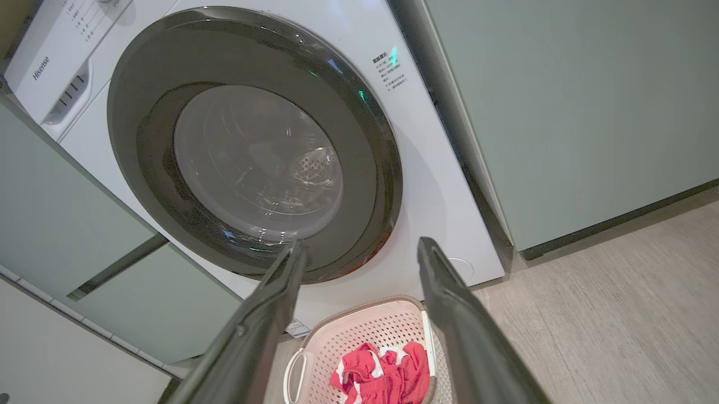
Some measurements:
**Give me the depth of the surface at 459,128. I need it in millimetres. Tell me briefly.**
From the viewpoint of this photo, the surface at 459,128 is 441 millimetres away.

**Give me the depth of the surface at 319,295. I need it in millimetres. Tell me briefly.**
From the viewpoint of this photo, the surface at 319,295 is 670 millimetres away.

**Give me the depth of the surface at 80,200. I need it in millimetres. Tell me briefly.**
From the viewpoint of this photo, the surface at 80,200 is 534 millimetres away.

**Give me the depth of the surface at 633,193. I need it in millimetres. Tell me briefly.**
From the viewpoint of this photo, the surface at 633,193 is 468 millimetres away.

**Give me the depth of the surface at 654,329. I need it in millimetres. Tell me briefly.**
From the viewpoint of this photo, the surface at 654,329 is 415 millimetres away.

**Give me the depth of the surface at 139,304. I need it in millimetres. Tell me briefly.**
From the viewpoint of this photo, the surface at 139,304 is 754 millimetres away.

